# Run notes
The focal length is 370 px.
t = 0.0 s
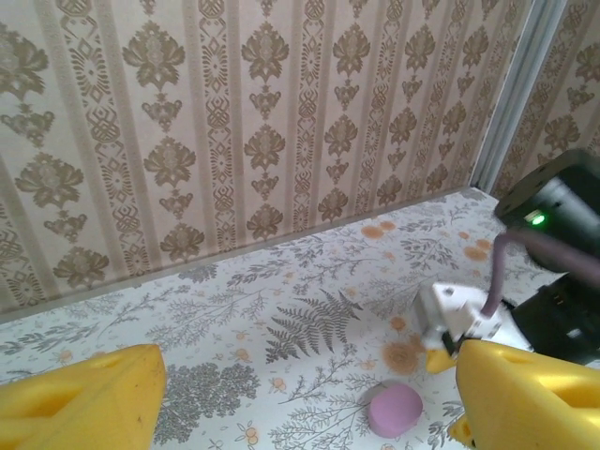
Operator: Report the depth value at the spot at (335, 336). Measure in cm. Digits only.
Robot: 47.1
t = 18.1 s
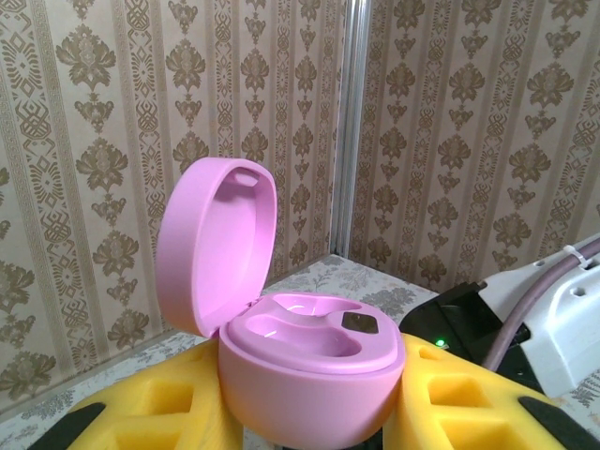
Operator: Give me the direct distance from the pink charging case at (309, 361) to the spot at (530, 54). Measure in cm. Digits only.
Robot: 76.3
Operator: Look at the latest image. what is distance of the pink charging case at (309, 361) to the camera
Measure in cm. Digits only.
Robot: 6.4
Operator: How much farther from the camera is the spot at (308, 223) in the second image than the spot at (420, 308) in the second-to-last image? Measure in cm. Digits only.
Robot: 63.0
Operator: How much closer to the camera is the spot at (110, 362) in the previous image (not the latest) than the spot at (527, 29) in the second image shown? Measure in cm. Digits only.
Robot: 54.7
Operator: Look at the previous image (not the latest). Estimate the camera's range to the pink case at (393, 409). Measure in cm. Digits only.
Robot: 37.0
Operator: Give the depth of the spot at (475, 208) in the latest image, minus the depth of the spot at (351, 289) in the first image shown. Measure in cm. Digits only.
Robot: 21.0
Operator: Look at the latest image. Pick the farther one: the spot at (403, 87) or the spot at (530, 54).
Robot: spot at (403, 87)
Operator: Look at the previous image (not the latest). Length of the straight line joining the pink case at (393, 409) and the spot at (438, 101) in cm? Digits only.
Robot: 56.3
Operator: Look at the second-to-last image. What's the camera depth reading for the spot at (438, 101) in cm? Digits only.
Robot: 69.7
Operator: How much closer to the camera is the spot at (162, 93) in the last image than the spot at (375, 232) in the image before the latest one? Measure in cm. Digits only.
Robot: 13.1
